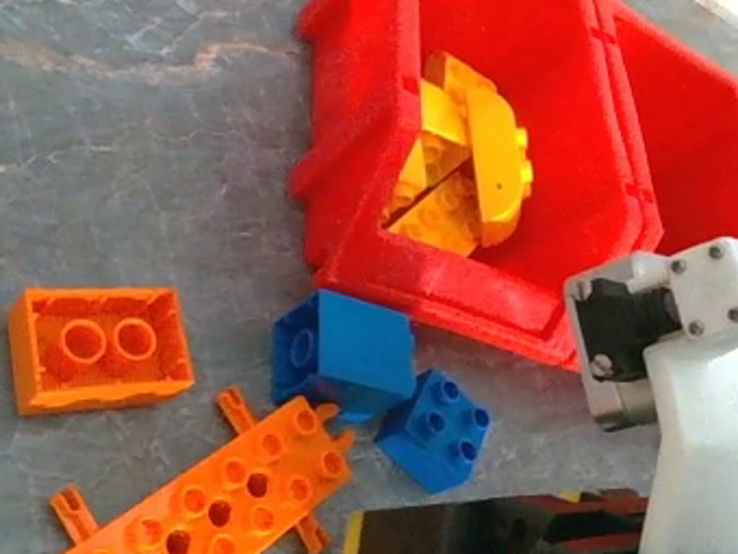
Length of the orange brick near column 90, row 348 (longest side) in cm? Tell me briefly.
Answer:
Around 5.0 centimetres, longest side.
the orange brick near column 90, row 348 how wide
[cm] Tell me briefly.
Answer:
Roughly 3.5 centimetres.
Estimate depth: the orange brick near column 90, row 348. [cm] Answer in a sentence.
Answer:
That's 25.4 centimetres.
